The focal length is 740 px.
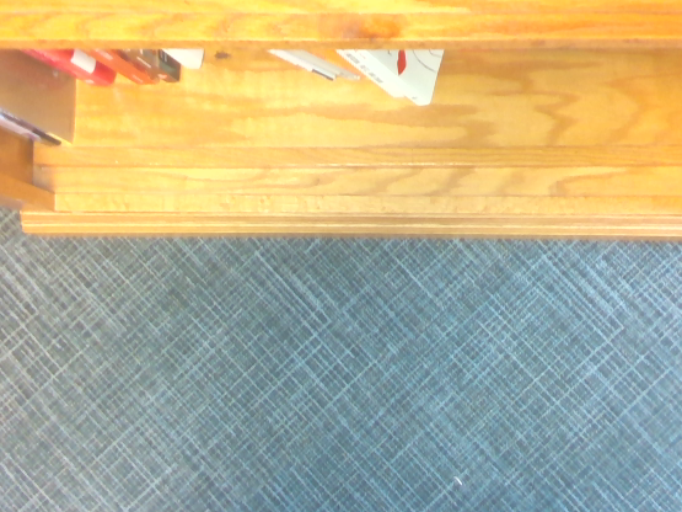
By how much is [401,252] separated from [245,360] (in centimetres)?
11.8

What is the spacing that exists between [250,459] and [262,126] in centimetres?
20.4

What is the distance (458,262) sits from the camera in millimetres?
463

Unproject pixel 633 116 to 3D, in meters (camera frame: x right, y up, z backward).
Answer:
(0.169, 0.081, -0.435)

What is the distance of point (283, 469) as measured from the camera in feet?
1.512

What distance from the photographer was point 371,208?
1.451 ft

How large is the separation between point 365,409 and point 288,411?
0.048 m

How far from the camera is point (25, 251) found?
0.469 meters

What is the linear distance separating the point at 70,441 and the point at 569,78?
0.371 meters

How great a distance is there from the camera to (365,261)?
464 mm

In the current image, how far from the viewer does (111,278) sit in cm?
46.7

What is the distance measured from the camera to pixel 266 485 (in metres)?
0.461

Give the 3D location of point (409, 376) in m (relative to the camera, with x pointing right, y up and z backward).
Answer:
(0.043, -0.074, -0.461)

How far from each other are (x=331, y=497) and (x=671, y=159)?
0.936 ft

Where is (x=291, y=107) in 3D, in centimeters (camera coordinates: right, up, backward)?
(-2.9, 8.8, -44.2)

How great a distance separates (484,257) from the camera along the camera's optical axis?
0.463 m

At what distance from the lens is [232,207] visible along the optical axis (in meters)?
0.445

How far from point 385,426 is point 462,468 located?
0.176 feet
